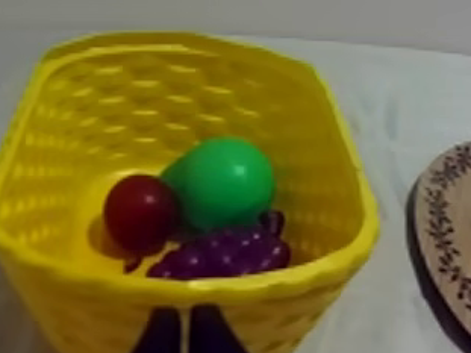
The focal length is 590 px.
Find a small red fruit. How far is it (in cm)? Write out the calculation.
Location: (141, 203)
Edges: (114, 240), (168, 186)
Size in the image = √((168 − 114)² + (240 − 186)²) = 76 px
Actual size ≈ 4.6 cm
Distance from the camera = focal length × actual size / size in the image = 590 × 4.6 / 76 = 35.7 cm
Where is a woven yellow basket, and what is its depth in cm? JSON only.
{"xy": [134, 93], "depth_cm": 41.2}
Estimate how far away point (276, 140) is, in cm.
38.7
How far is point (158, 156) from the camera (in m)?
0.43
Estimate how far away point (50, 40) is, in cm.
64.7
